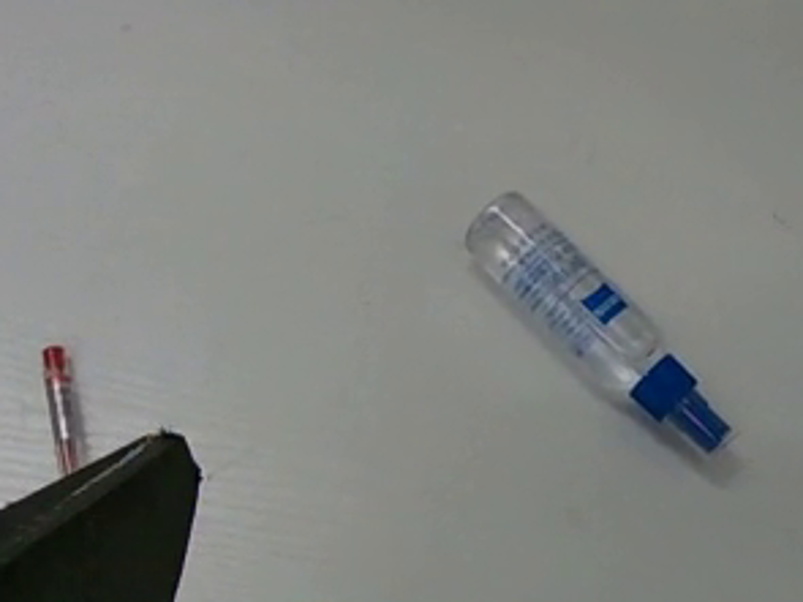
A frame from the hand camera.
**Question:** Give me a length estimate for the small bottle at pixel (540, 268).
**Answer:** 0.128 metres

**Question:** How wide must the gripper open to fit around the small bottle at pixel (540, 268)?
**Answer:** 0.030 metres

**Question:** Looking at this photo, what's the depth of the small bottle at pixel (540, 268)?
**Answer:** 0.413 metres

